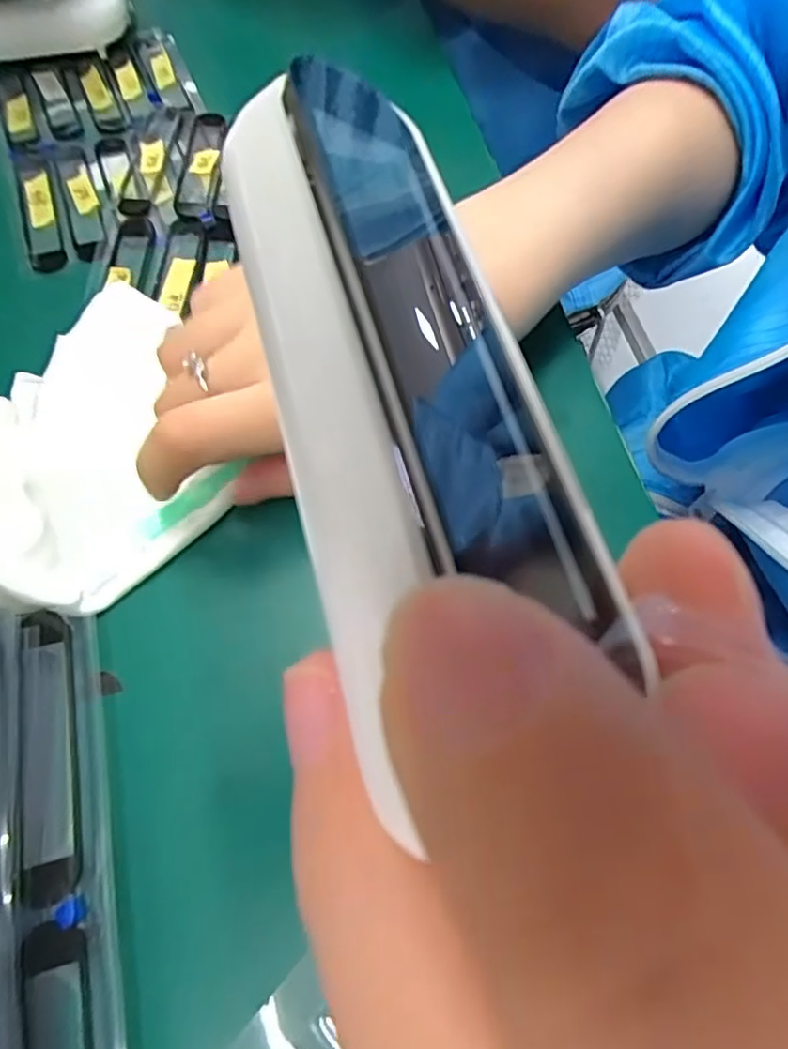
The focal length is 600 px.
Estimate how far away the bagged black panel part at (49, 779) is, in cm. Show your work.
Edge pixels: (49, 613), (49, 907)
Actual size ≈ 8.3 cm
Size in pixels = 907 - 613 = 294 px
Depth = focal length * actual size / size in pixels = 600 * 8.3 / 294 = 16.9 cm
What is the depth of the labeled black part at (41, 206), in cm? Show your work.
Edge pixels: (29, 153), (51, 272)
Actual size ≈ 5.6 cm
Size in pixels = sqrt((51 - 29)^2 + (272 - 153)^2) = 121 px
Depth = focal length * actual size / size in pixels = 600 * 5.6 / 121 = 27.8 cm
